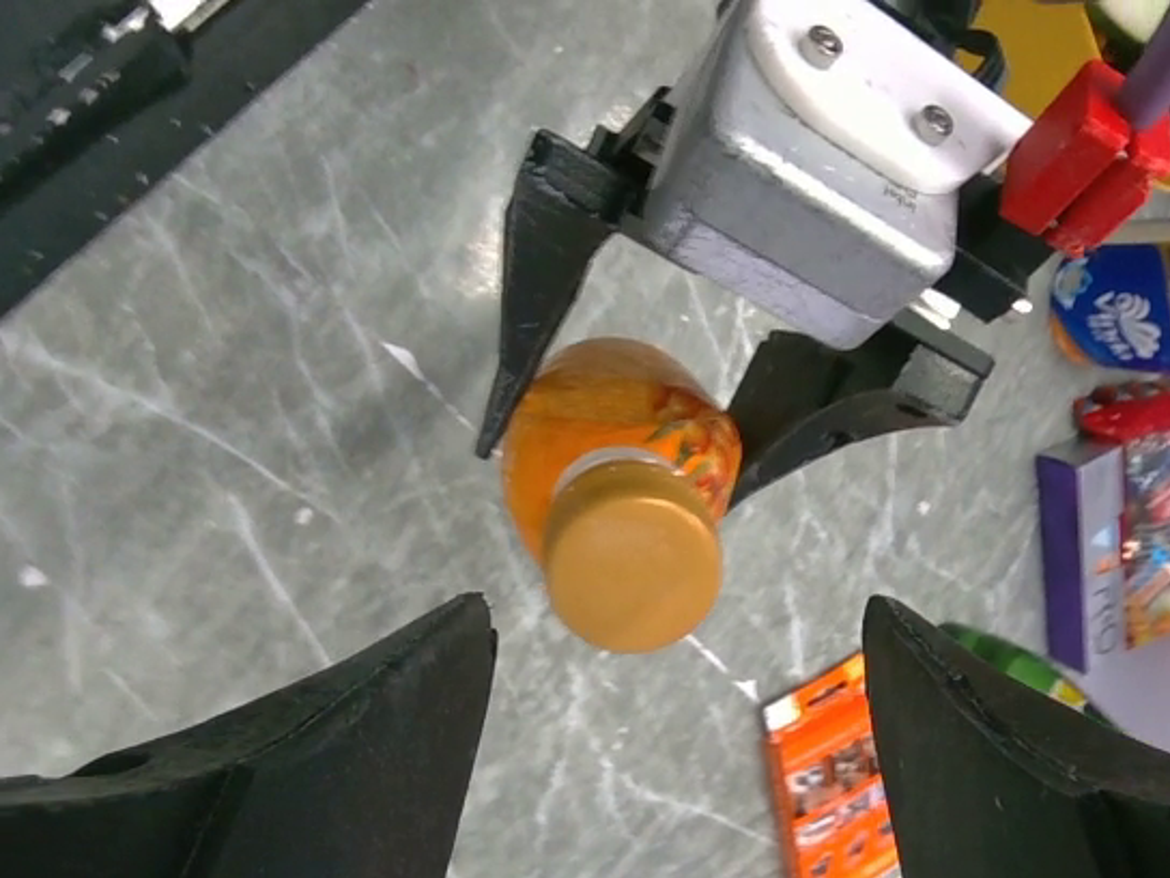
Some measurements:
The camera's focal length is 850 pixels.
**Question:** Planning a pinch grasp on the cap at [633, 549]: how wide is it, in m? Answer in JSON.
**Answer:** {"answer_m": 0.039}

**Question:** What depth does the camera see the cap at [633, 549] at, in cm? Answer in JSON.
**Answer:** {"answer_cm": 18.2}

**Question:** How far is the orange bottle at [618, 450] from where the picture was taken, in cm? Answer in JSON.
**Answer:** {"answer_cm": 20.3}

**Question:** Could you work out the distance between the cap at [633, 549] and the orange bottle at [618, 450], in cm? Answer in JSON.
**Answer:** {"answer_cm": 3.2}

